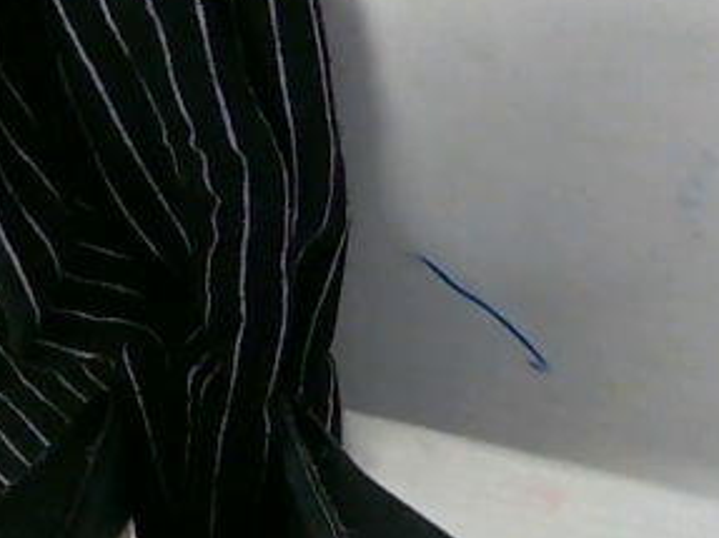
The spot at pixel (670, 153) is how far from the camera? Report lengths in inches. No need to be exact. 5 in
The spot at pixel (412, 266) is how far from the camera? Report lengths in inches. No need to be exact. 5 in
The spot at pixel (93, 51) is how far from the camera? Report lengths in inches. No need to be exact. 5 in
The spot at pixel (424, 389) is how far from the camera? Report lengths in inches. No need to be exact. 6 in
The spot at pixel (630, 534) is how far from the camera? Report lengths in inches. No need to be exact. 6 in
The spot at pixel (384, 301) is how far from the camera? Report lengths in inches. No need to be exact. 6 in
